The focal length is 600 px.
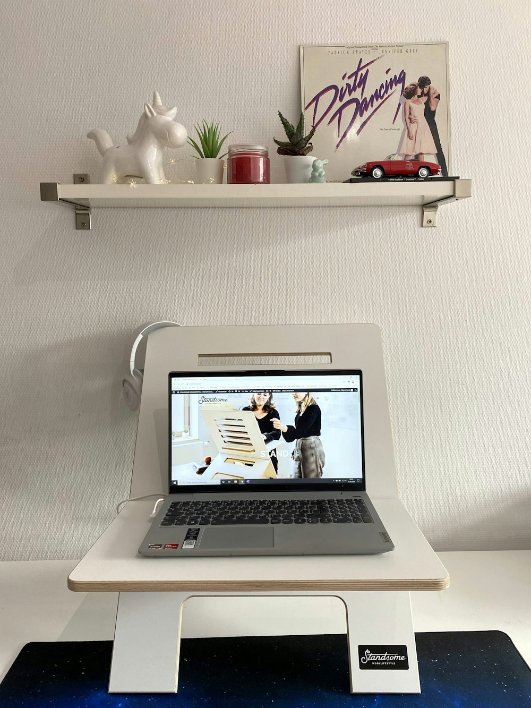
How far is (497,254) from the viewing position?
1.42 meters

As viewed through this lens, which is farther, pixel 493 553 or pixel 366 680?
pixel 493 553

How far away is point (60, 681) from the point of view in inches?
40.2

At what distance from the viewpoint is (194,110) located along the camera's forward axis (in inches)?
53.8

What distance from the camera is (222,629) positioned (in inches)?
46.2

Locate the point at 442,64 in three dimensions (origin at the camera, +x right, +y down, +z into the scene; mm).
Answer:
(400, -655, 1357)

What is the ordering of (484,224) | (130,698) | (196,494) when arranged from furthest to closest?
1. (484,224)
2. (196,494)
3. (130,698)

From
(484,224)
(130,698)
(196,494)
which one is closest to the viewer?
(130,698)

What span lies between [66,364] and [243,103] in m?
0.73

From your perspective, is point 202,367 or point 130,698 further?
point 202,367

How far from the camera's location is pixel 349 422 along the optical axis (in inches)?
46.6

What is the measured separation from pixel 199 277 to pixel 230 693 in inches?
33.8

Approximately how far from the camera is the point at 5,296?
1.40 meters

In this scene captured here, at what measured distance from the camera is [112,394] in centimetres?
144

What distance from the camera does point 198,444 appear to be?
3.87 ft

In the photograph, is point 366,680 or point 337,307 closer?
point 366,680

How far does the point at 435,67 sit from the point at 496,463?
94 cm

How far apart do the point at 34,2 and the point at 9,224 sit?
49cm

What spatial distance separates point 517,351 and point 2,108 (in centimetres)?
132

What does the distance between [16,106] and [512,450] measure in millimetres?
1412

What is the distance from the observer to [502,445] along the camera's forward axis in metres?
1.47

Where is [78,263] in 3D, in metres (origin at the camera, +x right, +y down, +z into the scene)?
(-0.44, -0.21, 1.40)

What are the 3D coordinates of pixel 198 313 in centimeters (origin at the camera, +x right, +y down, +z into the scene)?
(-16, -10, 142)
